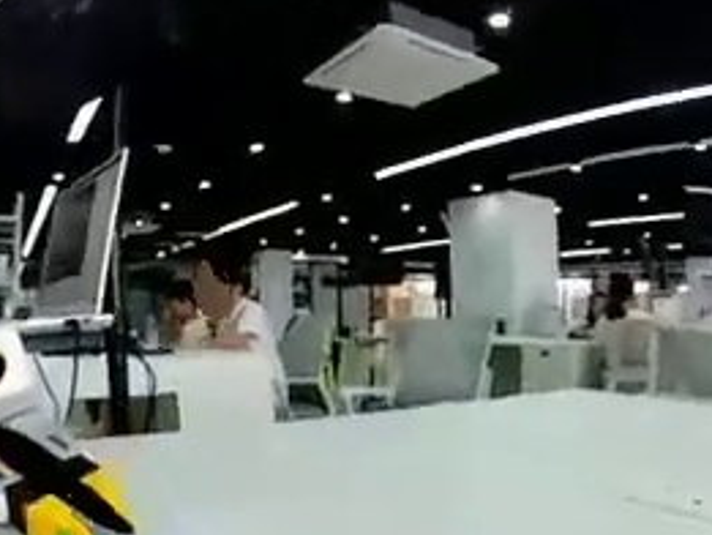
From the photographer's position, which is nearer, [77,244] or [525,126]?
[77,244]

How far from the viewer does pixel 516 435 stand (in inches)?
26.30

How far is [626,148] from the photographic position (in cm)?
552.1

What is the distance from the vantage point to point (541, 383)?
3552 millimetres

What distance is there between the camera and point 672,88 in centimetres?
373.2

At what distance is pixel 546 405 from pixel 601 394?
0.676 ft

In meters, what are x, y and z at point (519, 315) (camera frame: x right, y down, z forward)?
(2.015, 0.535, 6.849)

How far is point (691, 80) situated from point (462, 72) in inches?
79.45

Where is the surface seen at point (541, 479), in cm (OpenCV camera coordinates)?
(16.9, 18.1, 46.7)

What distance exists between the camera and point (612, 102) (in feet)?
13.696

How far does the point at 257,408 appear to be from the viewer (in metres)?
2.194

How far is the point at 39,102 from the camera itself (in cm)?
90.1

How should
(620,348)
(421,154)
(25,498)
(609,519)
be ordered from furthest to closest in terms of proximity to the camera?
(421,154), (620,348), (609,519), (25,498)

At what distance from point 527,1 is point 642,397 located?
301.6 centimetres

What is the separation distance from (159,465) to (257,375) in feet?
5.733

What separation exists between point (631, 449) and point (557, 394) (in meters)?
0.480

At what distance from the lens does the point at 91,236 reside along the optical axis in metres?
0.816

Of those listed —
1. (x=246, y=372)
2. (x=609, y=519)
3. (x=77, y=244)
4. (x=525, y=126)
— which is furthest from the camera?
(x=525, y=126)

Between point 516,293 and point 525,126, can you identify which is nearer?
point 525,126

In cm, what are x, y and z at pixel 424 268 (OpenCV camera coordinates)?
(74.9, 0.5, 630.2)

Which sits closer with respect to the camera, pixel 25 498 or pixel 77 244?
pixel 25 498

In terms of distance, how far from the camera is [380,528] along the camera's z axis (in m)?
0.349

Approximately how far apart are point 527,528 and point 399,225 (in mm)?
6025
